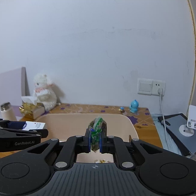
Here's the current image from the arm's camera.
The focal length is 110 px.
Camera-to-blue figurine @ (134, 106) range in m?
The camera is 0.584 m from the blue figurine @ (134, 106).
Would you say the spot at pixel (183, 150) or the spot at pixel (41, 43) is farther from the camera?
The spot at pixel (41, 43) is more distant.
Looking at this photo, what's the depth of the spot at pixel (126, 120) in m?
It's roughly 0.328 m from the lens.
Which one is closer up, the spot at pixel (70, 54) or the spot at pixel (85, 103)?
Should be the spot at pixel (70, 54).
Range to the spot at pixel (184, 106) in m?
Roughly 0.601 m from the viewpoint.
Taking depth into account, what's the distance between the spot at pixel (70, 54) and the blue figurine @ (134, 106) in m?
About 0.469 m, straight-line.
